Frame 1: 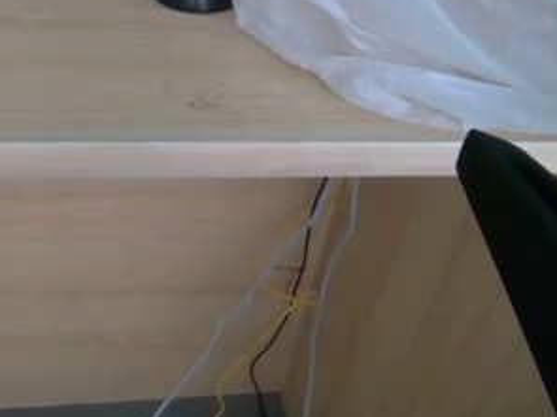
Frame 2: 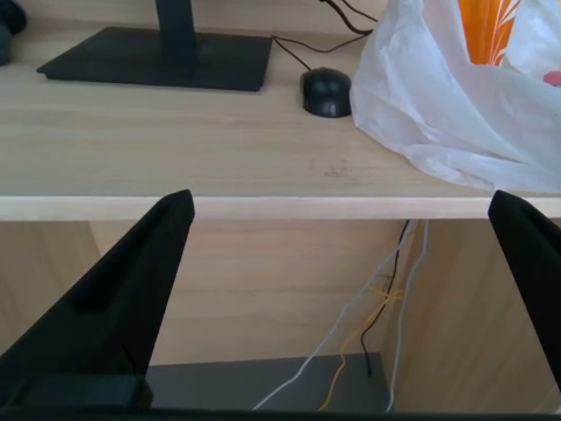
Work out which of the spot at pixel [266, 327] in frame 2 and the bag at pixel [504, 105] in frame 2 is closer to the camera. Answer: the bag at pixel [504, 105] in frame 2
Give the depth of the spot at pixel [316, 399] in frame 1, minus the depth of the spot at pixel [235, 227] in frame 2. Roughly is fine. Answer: 19 cm
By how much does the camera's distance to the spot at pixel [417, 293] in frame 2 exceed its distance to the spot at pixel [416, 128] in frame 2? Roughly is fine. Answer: 55 cm
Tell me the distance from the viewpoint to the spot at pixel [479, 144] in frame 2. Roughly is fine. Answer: 26 cm
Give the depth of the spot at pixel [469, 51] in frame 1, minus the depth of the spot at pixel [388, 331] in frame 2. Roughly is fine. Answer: -76 cm
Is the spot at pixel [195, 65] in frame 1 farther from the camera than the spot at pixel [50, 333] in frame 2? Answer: yes
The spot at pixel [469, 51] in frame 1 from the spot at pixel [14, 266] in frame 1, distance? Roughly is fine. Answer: 75 cm
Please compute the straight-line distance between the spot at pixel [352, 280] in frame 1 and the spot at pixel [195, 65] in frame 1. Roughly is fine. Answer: 61 cm
